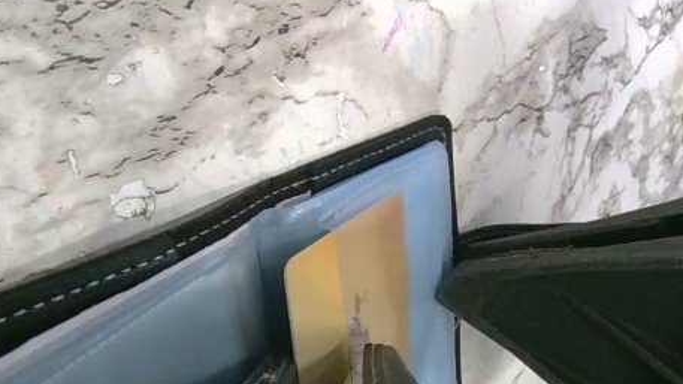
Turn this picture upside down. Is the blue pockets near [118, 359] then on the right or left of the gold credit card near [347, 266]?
right

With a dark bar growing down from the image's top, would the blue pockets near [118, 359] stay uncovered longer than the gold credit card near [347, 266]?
yes

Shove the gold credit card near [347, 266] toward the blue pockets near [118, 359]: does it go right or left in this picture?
left

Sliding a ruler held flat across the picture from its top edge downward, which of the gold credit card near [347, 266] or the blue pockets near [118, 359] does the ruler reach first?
the gold credit card

